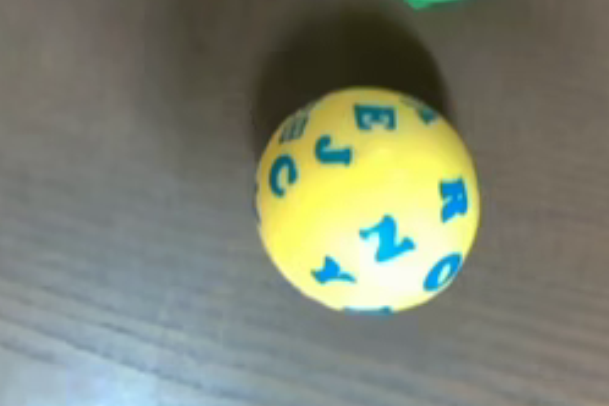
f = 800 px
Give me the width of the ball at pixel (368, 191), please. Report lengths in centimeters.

6.1 cm

